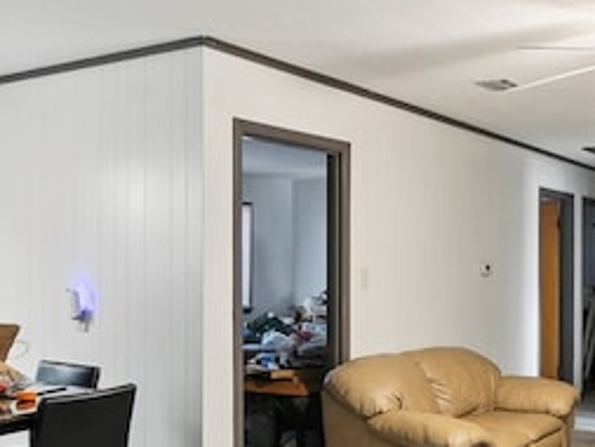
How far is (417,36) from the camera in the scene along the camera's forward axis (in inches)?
153

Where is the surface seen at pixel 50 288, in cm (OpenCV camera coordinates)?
(-134, 37, 474)

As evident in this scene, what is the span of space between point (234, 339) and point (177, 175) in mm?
843

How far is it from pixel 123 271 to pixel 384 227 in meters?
1.67

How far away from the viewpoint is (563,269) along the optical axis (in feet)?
26.6

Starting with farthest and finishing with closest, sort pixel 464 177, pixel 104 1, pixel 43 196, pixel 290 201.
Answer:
1. pixel 290 201
2. pixel 464 177
3. pixel 43 196
4. pixel 104 1

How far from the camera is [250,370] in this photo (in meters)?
5.08

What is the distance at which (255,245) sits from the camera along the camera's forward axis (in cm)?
844

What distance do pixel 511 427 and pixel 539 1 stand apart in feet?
8.08

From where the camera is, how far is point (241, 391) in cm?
412

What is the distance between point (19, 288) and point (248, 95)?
1825mm

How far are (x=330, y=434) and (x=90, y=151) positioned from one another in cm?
198

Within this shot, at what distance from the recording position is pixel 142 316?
4.20m

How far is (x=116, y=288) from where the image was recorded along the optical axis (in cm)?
435

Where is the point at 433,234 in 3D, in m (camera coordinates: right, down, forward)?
(0.97, 0.08, 5.67)

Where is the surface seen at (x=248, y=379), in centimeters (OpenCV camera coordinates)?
(-29, 98, 508)

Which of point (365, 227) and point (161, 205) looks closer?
point (161, 205)

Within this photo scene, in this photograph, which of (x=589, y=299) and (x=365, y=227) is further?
(x=589, y=299)

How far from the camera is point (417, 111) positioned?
18.1 feet

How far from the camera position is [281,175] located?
27.7ft

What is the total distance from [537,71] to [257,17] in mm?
1680

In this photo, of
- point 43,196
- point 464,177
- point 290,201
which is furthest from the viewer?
point 290,201

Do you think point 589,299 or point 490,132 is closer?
point 490,132
